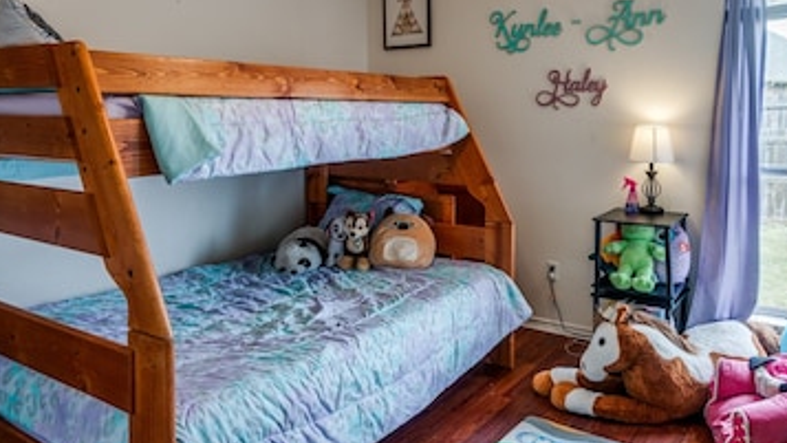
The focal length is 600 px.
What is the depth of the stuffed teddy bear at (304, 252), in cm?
314.1
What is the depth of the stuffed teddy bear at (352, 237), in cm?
316.0
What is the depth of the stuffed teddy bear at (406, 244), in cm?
310.9
